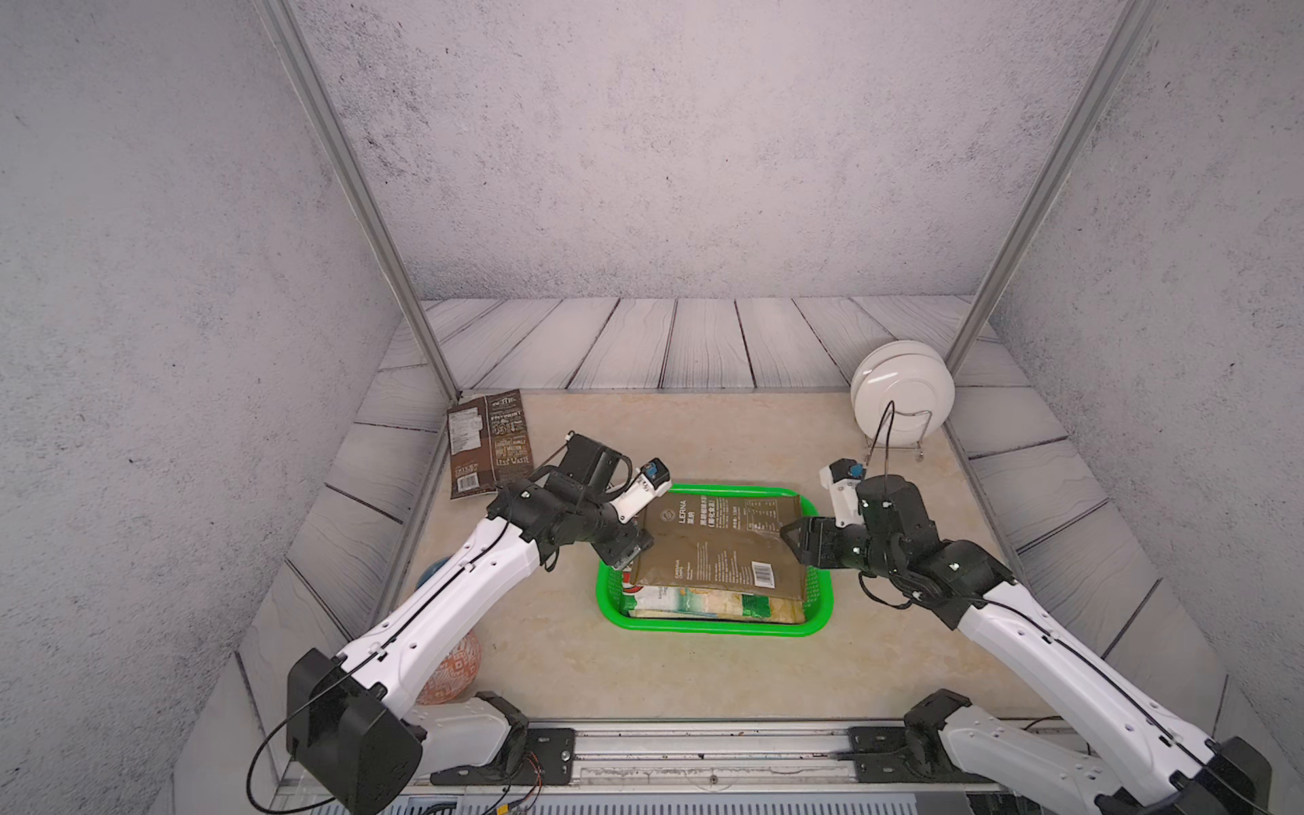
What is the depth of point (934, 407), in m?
1.030
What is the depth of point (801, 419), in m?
1.185
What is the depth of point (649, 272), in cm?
103.0
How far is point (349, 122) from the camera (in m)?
0.823
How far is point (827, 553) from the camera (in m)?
0.675
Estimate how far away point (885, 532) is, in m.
0.589
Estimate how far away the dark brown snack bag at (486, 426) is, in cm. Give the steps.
Opposite edges: (448, 434), (525, 419)
True span ≈ 16.8 cm
Span in the image = √((525 − 448)² + (434 − 419)²) = 78 px
Focal length ≈ 510 px
Depth = focal length × true span / span in the image = 510 × 16.8 / 78 = 109.8 cm
